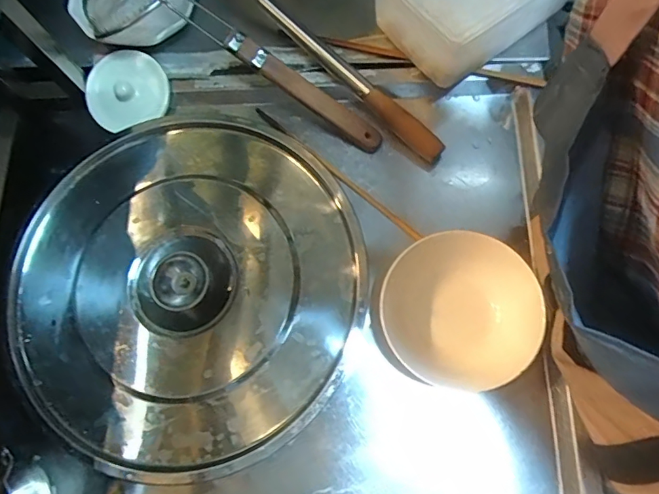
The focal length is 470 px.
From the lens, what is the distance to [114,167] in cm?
56.3

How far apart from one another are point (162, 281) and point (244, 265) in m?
0.088

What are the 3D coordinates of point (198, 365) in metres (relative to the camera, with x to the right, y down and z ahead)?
(-0.138, 0.126, 0.499)

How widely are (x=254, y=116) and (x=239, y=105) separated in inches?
0.91

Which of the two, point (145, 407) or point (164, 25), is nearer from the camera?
point (145, 407)

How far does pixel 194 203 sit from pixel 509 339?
37.0 cm

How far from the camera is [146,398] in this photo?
49.4 cm

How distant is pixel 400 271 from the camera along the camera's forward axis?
48.2cm

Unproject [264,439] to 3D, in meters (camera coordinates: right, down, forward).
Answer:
(-0.064, 0.193, 0.470)

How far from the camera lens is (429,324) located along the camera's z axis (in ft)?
1.629

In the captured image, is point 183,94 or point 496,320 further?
point 183,94

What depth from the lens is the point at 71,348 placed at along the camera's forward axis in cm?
51.1

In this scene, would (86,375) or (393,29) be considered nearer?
(86,375)

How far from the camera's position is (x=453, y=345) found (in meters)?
0.480

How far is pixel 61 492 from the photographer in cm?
49.2

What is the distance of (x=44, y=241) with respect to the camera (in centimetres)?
53.5

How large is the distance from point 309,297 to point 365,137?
199mm

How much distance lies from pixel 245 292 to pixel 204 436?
0.152m

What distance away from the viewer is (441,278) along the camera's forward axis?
0.494m

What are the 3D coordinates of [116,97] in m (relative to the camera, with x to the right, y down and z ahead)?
(-0.253, -0.178, 0.561)

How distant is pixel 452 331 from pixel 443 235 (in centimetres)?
10.0
